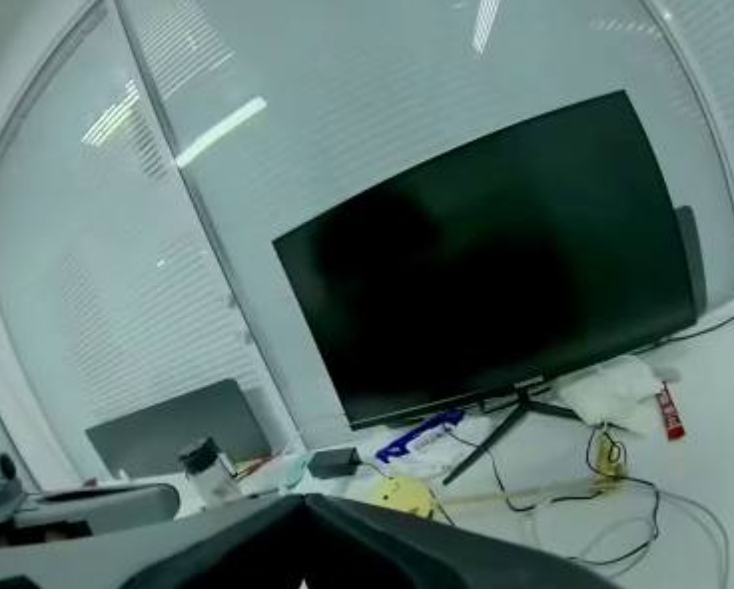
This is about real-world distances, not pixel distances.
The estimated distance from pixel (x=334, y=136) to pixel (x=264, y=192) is 192 millimeters.
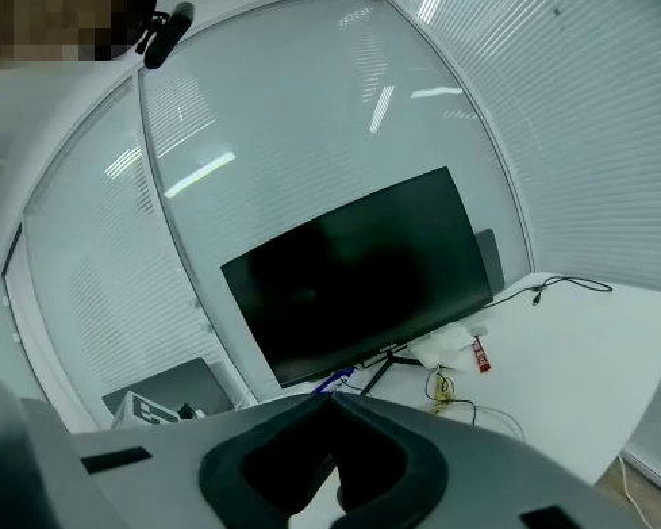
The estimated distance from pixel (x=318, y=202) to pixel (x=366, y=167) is 199 millimeters.
